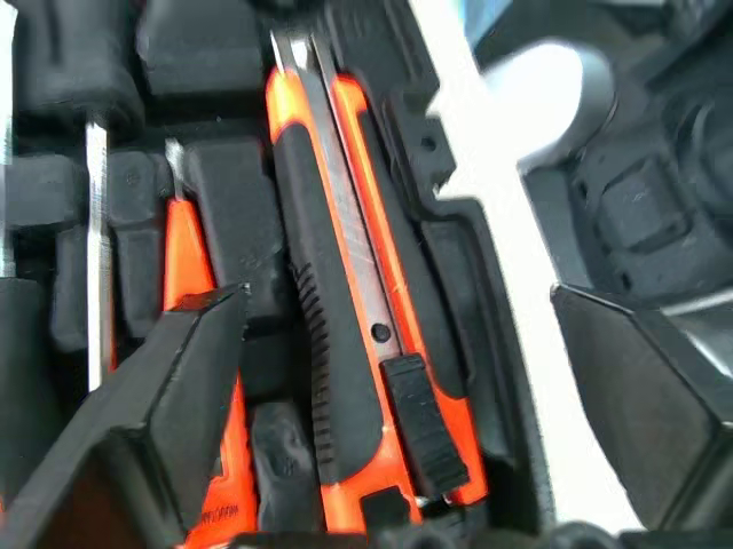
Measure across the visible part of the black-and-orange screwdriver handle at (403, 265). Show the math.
Physical size ≈ 12.5 cm
Endpoints: (344, 75), (478, 500)
Size in the image = √((478 - 344)² + (500 - 75)²) = 446 px
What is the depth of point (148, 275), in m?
0.112
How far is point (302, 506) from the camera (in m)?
0.099
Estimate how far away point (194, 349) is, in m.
0.072
